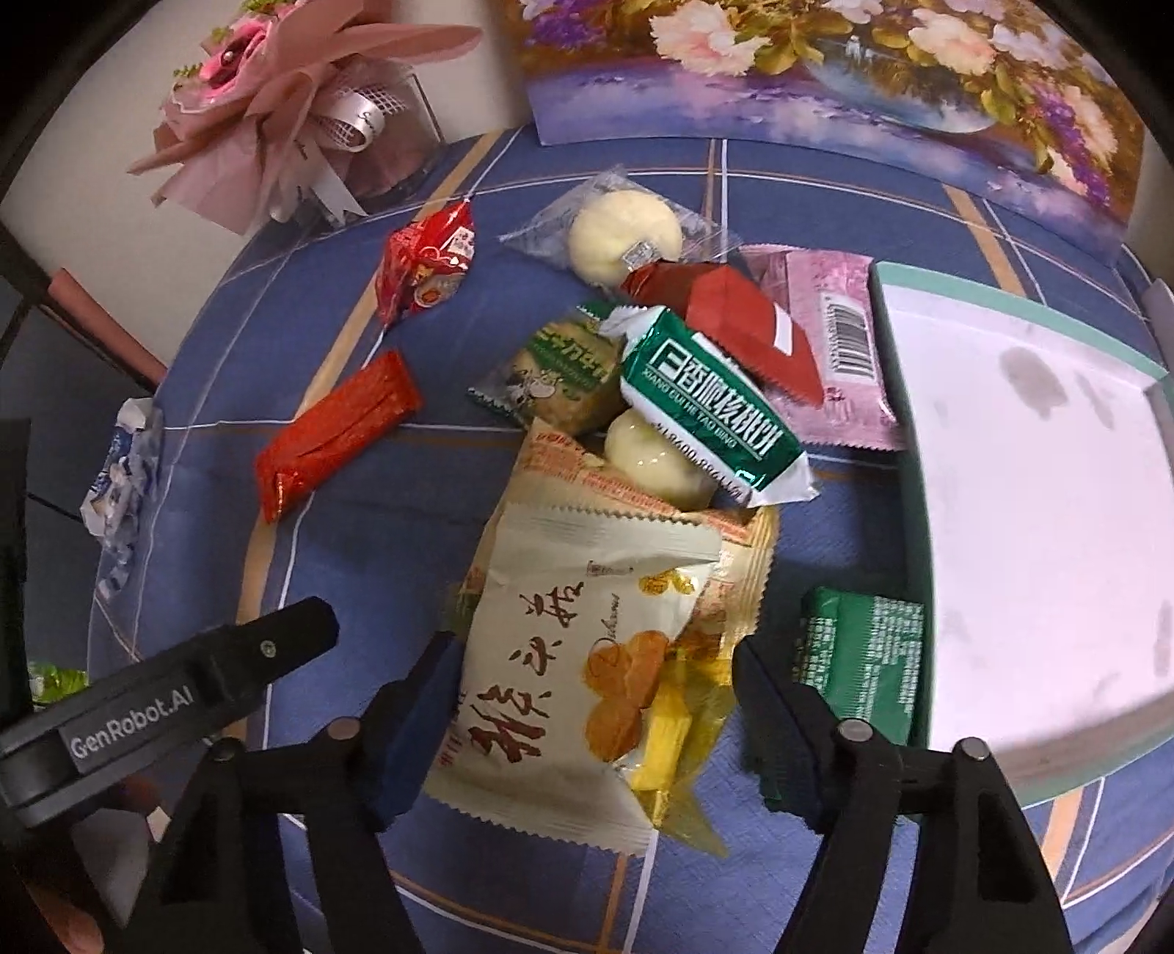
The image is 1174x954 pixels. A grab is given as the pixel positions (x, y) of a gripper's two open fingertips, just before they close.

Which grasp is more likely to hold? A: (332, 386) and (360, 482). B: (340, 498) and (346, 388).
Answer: A

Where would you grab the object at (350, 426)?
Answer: [[331, 386], [360, 483]]

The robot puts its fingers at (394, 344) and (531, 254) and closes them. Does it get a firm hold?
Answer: No

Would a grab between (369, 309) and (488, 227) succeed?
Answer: Yes

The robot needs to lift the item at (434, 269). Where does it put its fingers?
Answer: [[375, 318], [495, 230]]

